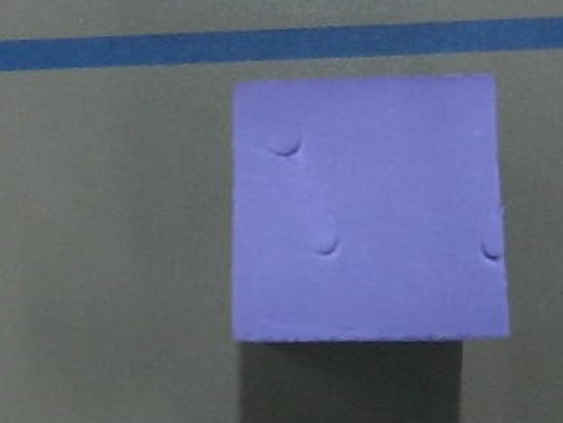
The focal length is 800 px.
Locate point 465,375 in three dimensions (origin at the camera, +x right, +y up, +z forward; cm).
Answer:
(4.7, -4.2, 20.6)

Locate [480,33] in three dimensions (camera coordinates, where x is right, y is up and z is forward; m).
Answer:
(0.055, 0.049, 0.223)

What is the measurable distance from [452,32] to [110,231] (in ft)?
0.356

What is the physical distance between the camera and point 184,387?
0.203 metres

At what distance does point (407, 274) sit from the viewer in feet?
0.520

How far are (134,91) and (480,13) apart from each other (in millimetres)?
98

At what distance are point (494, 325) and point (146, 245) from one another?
94 millimetres

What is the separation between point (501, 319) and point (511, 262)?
5.8 cm

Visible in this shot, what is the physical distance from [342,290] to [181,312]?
0.204 feet

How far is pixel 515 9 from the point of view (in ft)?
0.734

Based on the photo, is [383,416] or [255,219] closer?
[255,219]

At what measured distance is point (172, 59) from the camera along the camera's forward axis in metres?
0.219

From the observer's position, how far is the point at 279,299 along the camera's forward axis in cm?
15.7

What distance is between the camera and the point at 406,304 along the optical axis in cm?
15.8

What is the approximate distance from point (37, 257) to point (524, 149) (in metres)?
0.133

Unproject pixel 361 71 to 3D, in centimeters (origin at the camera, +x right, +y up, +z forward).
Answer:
(2.2, 3.8, 22.1)

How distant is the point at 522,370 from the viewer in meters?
0.207

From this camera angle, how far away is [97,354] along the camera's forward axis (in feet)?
0.673

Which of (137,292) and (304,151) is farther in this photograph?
(137,292)

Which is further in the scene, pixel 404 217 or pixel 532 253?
pixel 532 253

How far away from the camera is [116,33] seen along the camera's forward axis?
221 mm
